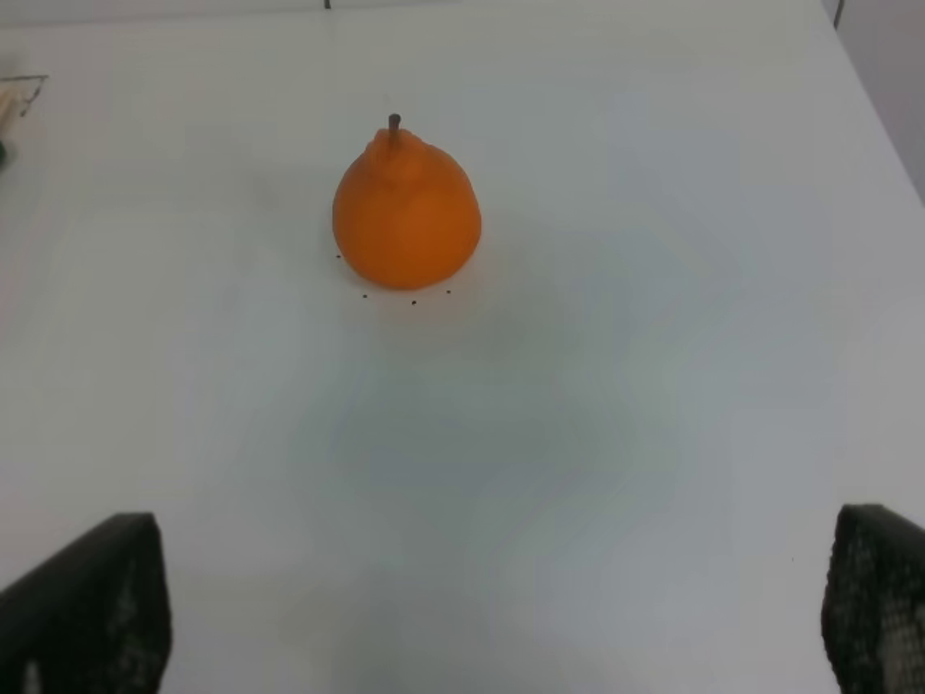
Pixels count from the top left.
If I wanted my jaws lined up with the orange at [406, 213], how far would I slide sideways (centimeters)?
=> The lateral shift required before the jaws line up with the orange at [406, 213] is 2.3 centimeters left.
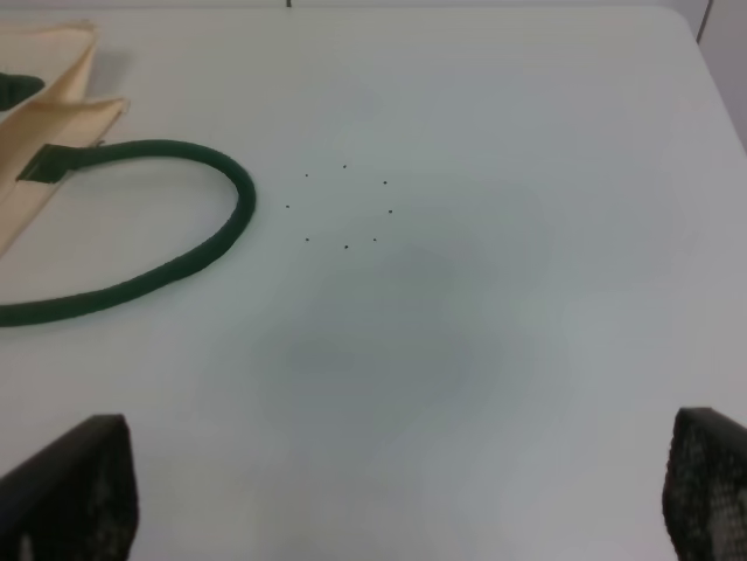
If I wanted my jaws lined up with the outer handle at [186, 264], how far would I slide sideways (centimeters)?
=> The lateral shift required before the jaws line up with the outer handle at [186, 264] is 11.9 centimeters left.
